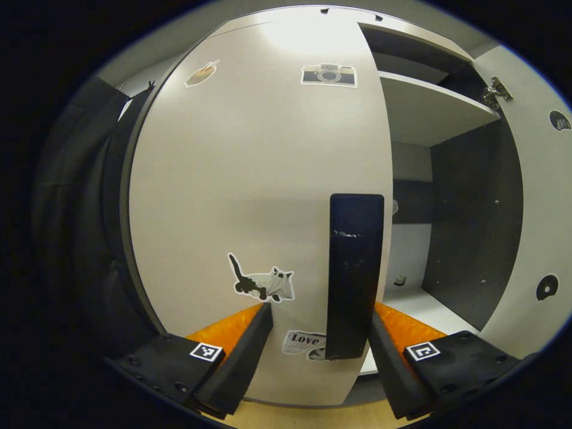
Q1. Checking: how far is the surface at x=382, y=339 from my camera right now?
A1. About 7.3 centimeters

Q2. Depth check: which is nearer the camera, the surface at x=185, y=98 or the surface at x=476, y=249?
A2. The surface at x=185, y=98

Q3. Under 20 centimeters from the camera, the surface at x=310, y=265?
A3. Yes

